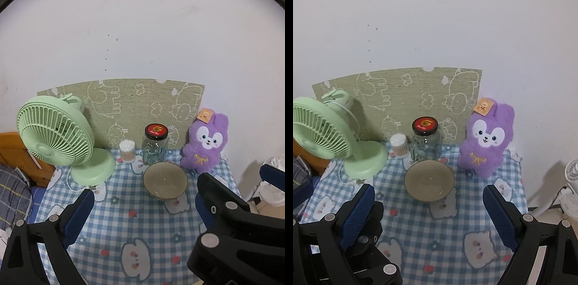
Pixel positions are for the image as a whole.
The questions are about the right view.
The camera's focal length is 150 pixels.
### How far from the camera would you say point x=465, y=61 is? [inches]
about 13.2 in

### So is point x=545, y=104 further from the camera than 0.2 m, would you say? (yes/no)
yes

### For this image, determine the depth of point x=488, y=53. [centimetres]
about 31.0 cm

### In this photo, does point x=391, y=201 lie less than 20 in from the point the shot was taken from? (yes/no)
yes

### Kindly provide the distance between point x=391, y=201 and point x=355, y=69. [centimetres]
about 40.7 cm

